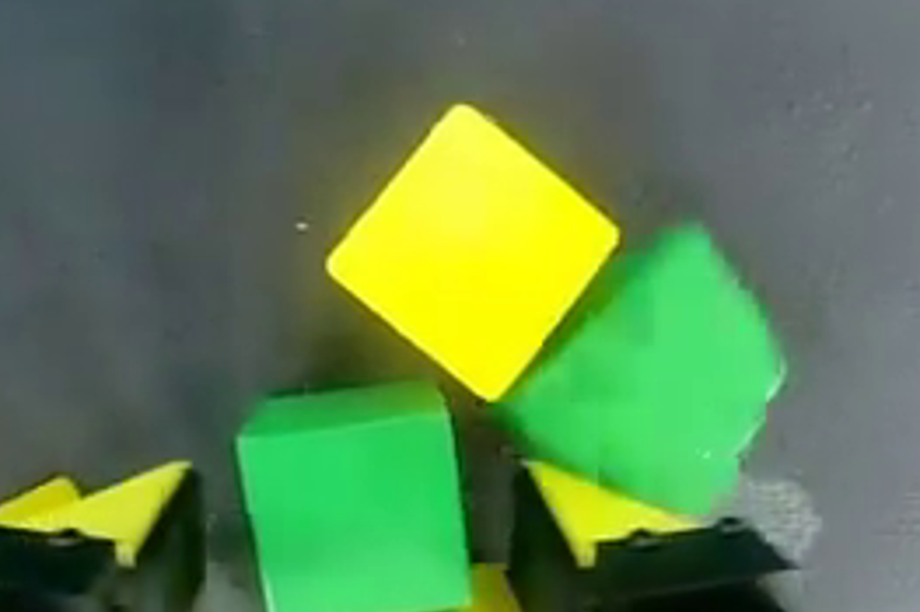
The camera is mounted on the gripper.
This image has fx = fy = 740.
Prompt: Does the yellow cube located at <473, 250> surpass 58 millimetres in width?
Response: no

